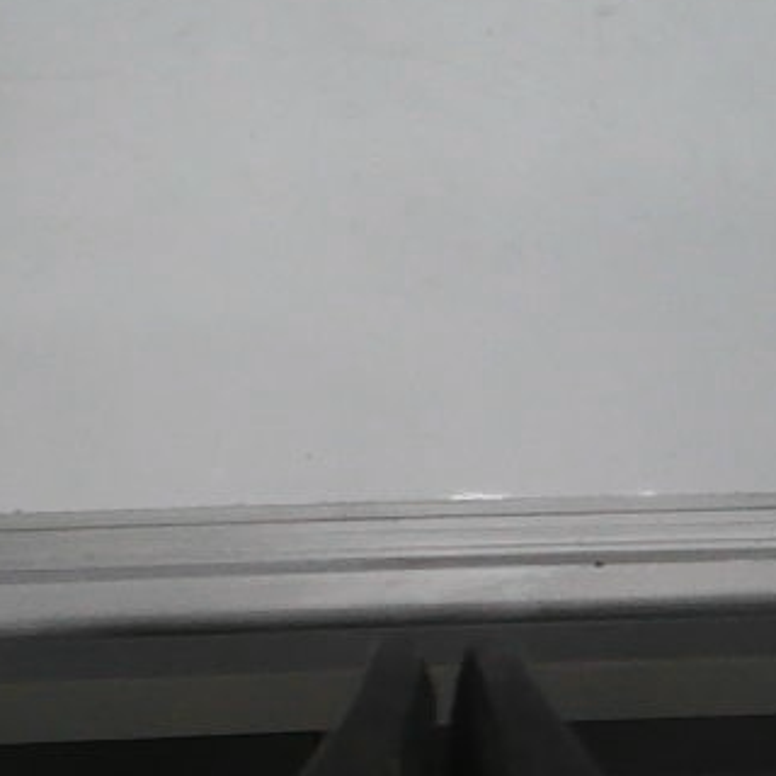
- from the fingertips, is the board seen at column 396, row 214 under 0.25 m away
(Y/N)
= Y.
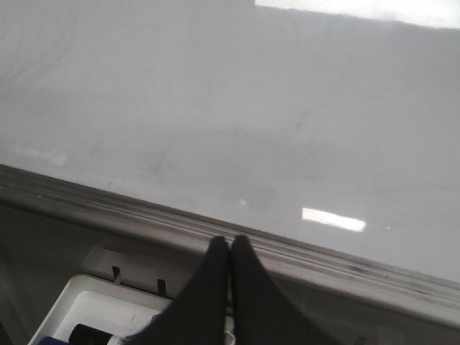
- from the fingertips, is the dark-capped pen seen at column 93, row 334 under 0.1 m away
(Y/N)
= N.
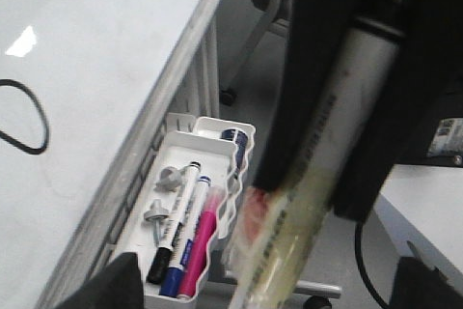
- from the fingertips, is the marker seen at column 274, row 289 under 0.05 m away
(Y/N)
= Y.
